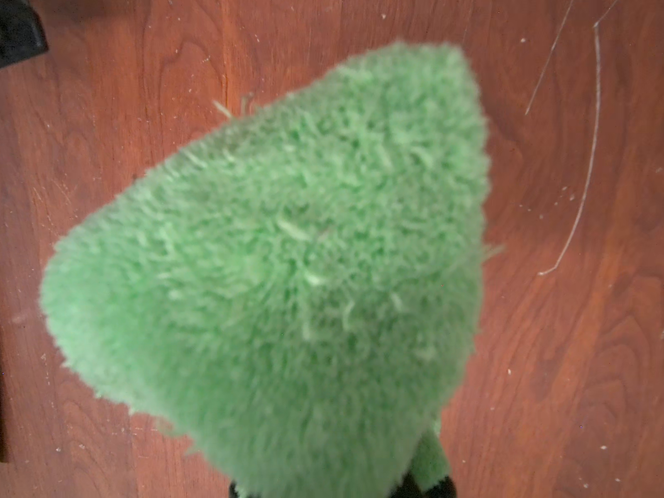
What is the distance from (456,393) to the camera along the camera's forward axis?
179 millimetres

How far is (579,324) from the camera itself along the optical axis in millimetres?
160

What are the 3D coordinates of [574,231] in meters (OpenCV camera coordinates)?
(0.132, -0.009, 0.150)

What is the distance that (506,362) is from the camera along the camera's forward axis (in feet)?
0.559

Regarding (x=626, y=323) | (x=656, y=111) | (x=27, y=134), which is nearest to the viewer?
(x=656, y=111)

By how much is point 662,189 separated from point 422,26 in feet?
0.478

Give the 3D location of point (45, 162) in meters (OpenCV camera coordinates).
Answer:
(-0.188, -0.053, 0.186)

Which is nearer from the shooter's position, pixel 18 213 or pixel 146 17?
pixel 146 17

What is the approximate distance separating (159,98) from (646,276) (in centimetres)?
29.0

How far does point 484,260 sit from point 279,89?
0.145 meters

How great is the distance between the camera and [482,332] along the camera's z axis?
0.168 meters

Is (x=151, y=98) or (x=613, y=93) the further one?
(x=151, y=98)

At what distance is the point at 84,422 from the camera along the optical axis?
0.231 m

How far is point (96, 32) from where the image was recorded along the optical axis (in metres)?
0.163

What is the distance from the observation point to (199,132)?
166mm

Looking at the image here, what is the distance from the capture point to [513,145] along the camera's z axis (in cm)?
14.5

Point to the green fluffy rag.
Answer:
[288,258]

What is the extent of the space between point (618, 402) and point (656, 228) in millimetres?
99
